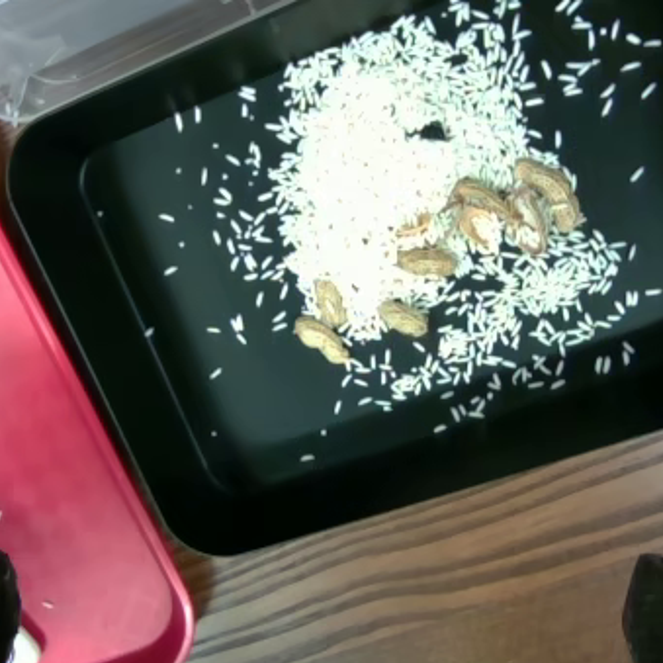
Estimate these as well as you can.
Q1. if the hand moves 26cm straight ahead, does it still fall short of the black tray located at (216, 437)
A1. Nope.

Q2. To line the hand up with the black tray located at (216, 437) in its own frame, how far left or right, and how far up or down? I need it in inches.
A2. 1.9in to the left, 3.4in down.

